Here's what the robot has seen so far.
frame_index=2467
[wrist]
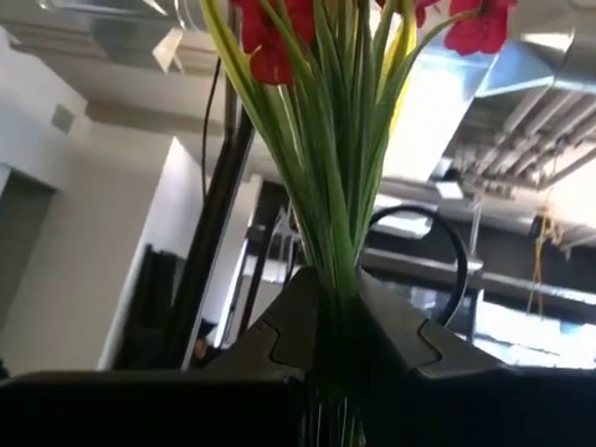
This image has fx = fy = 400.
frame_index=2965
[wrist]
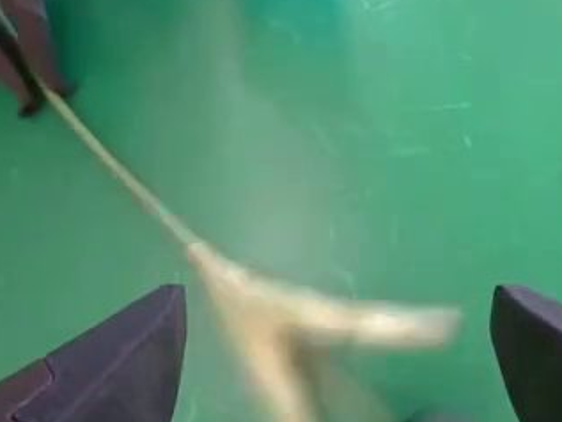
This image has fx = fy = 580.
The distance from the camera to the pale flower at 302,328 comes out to 0.8 ft.
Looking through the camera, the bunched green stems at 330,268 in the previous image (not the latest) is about 0.3 ft away.
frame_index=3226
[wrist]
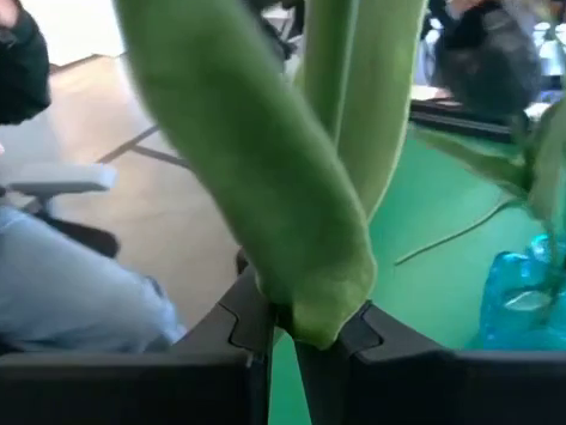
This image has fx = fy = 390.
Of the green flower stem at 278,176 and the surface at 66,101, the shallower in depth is the green flower stem at 278,176.
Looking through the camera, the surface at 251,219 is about 0.2 ft away.
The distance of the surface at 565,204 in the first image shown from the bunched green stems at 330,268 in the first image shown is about 13.5 ft.
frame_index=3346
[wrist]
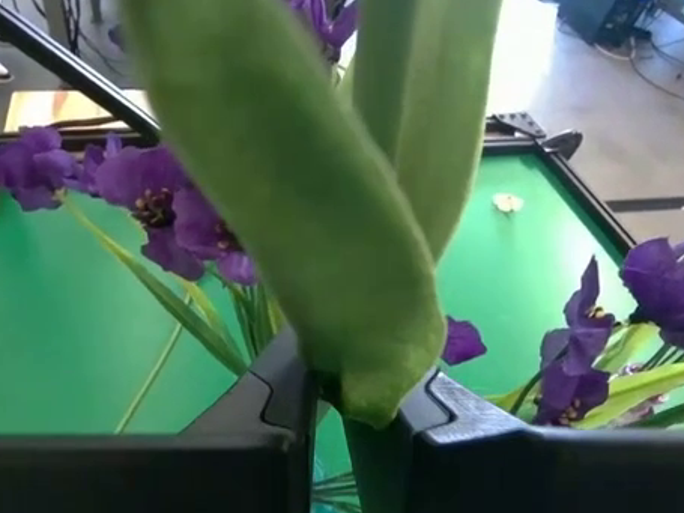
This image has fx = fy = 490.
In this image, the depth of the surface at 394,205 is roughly 0.2 ft.
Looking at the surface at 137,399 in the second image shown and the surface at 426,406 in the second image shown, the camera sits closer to the surface at 137,399 in the second image shown.
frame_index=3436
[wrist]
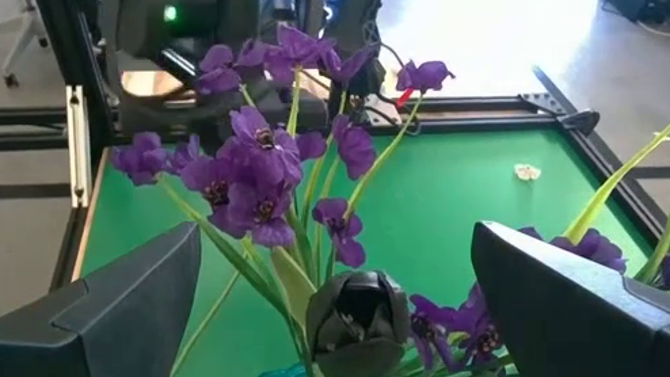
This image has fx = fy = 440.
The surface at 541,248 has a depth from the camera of 0.3 ft.
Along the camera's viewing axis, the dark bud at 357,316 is 0.5 ft out.
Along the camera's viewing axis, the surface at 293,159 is 0.6 ft out.
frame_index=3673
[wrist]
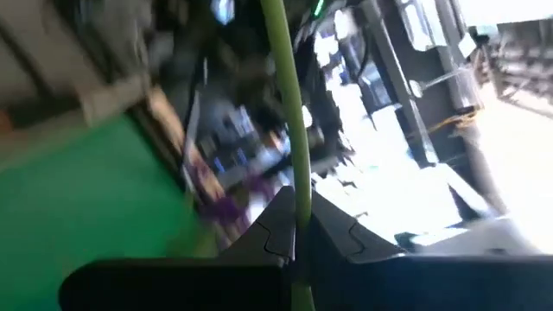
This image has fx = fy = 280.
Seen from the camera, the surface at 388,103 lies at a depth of 14.7 ft.
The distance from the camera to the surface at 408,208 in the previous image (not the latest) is 2.0 ft.
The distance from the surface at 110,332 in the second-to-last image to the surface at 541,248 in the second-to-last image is 0.3 ft.
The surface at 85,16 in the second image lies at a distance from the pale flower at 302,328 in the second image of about 0.6 ft.
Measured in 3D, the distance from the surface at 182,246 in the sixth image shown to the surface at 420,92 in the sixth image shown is 14.9 ft.
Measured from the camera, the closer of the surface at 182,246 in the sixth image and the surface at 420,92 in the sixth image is the surface at 182,246 in the sixth image.
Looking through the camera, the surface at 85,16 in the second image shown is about 0.9 ft away.
